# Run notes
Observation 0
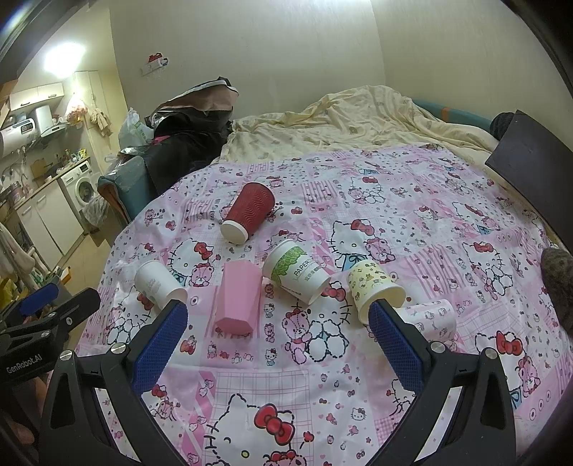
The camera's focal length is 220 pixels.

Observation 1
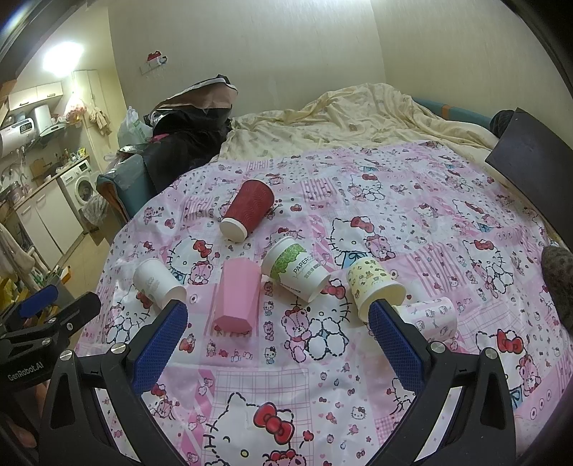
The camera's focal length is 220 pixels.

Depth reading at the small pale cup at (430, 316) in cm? 18.4
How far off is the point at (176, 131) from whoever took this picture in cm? 98.1
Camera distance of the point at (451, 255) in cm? 29.1
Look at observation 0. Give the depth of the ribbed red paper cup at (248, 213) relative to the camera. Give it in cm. 44.7
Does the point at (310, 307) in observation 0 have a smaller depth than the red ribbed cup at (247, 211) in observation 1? yes
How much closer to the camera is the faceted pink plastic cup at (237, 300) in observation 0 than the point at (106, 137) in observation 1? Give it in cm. 192.5
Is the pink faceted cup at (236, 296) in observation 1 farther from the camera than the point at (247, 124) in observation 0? no
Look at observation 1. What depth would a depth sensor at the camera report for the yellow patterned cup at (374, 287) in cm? 24.0
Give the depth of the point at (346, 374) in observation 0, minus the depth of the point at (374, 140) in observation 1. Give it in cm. -68.5
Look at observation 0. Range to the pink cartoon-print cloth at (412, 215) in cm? 41.4
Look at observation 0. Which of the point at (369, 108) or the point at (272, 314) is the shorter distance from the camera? point at (272, 314)
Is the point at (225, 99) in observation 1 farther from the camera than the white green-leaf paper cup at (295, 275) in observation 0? yes
